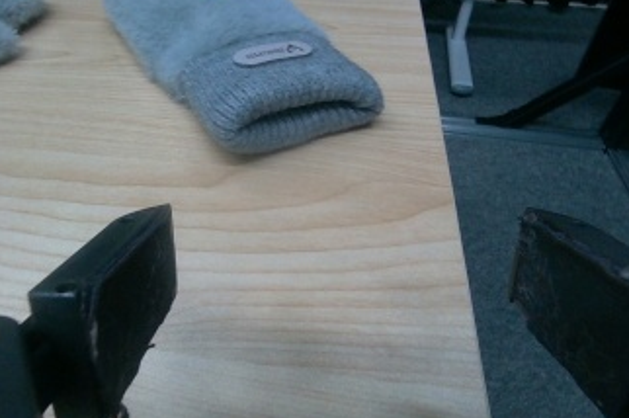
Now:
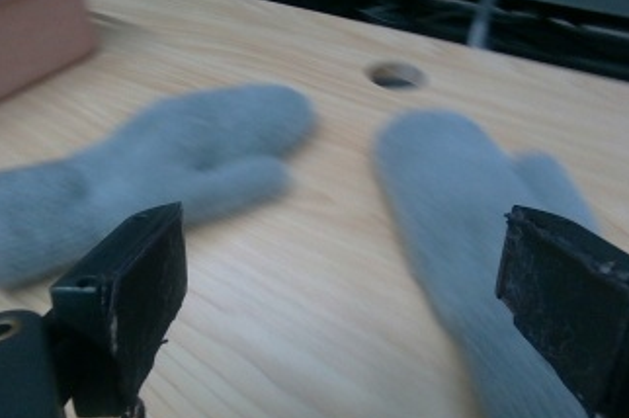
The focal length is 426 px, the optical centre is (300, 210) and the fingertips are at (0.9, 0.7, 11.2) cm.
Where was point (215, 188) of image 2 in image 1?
out of view
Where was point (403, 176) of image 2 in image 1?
[122, 1]
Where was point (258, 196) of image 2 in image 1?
out of view
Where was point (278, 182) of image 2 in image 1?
[4, 40]
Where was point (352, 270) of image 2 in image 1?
[93, 90]
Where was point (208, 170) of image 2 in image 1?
out of view
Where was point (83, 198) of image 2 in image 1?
out of view
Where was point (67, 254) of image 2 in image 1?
out of view
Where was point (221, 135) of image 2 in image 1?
out of view
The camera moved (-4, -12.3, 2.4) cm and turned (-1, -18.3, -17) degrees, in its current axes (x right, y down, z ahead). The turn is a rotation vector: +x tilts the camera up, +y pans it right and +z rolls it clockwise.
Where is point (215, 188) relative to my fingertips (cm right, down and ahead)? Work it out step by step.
In image 1: out of view, so can't triangulate
Depth ≈ 24.8 cm
Right of the camera = (x - centre x) · depth / focal length = (215 - 300) · 24.8 / 426 = -4.9 cm
Down from the camera = (y - centre y) · depth / focal length = (188 - 210) · 24.8 / 426 = -1.3 cm
Offset = (right, down, depth) - fingertips = (-4.9, -1.3, 24.8) - (0.9, 0.7, 11.2) = (-5.8, -2.0, 13.6) cm
Between the fingers? no
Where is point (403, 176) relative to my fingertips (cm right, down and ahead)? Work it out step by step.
In image 1: (122, 1)
Lens distortion: small
Without the rotation = (122, 1) rotated by (1, 18.3, 17) degrees = (330, -18)
Shift in y = -18 - 176 = -194 px
Pixels from centre = -18 - 210 = -228 px
Depth = (focal length · move down - pixels from centre · move ahead) / shift = (426 · (-12.3) - (-228) · 2.4) / (-194) = (-5239.8 - (-547.2)) / (-194) = -4692.6 / (-194) = 24.2 cm
Right of the camera = (x - centre x) · depth / focal length = (403 - 300) · 24.2 / 426 = 5.9 cm
Down from the camera = (y - centre y) · depth / focal length = (176 - 210) · 24.2 / 426 = -1.9 cm
Offset = (right, down, depth) - fingertips = (5.9, -1.9, 24.2) - (0.9, 0.7, 11.2) = (5.0, -2.6, 13.0) cm
Between the fingers? no
